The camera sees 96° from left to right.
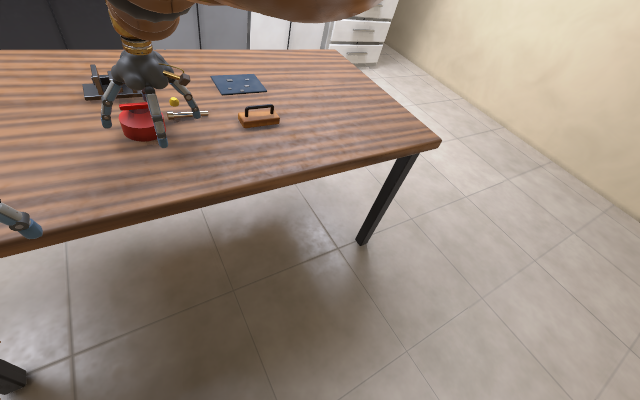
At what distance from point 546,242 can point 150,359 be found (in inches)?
100.09

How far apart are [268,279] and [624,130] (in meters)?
3.226

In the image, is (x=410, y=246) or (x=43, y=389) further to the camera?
(x=410, y=246)

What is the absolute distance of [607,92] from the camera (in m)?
2.520

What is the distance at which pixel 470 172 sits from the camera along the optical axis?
252.2cm

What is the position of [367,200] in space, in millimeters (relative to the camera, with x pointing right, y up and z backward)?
(331, -3, -2011)

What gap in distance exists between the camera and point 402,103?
315.8cm

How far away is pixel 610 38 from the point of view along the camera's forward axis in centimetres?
242.4

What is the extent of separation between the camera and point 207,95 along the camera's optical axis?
103.2cm

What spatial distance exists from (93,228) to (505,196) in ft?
8.828

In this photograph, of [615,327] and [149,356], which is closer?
[149,356]

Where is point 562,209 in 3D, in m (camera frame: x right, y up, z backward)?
(2.050, -0.080, -2.439)

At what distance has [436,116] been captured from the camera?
10.234 ft

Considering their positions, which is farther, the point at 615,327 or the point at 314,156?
the point at 615,327

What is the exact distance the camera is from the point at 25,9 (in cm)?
185.7

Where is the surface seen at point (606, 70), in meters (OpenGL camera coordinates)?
(2.474, 1.118, -2.491)

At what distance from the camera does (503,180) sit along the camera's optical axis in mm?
2548

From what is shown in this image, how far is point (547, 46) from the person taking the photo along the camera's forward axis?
2788 mm

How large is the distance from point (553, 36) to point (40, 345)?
4.221 m

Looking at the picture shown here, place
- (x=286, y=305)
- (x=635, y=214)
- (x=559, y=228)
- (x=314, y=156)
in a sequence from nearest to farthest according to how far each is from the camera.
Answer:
(x=314, y=156), (x=286, y=305), (x=559, y=228), (x=635, y=214)

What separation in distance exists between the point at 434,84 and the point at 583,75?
1.482 m

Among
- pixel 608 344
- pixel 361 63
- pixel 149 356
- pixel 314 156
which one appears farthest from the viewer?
pixel 361 63

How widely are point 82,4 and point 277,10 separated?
110.47 inches
